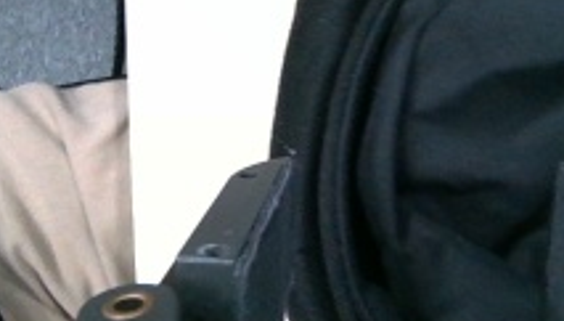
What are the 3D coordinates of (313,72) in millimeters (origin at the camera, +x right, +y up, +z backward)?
(11, 27, -180)

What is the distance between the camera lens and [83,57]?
1092mm

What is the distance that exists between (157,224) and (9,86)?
99.2 cm

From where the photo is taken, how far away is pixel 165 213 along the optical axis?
0.21 meters

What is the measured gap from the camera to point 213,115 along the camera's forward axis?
0.748ft

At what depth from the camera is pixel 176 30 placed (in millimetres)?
247

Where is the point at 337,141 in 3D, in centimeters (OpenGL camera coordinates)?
(1.7, 0.5, -16.7)

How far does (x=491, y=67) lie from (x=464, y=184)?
0.03m

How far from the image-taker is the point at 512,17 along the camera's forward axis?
0.16 m

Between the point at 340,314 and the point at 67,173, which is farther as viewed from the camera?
the point at 67,173

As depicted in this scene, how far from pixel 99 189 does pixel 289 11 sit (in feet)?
0.50

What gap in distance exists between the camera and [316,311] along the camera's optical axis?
0.16 metres

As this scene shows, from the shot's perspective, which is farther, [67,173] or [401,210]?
[67,173]

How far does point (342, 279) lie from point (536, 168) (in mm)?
65

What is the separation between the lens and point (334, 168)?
16.5 cm

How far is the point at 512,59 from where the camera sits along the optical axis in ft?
0.51

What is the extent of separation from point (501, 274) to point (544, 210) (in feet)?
0.08

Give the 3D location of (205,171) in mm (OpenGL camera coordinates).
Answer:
(-27, -4, -218)

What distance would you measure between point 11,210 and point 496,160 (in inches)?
10.44

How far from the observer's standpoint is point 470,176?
0.531 feet
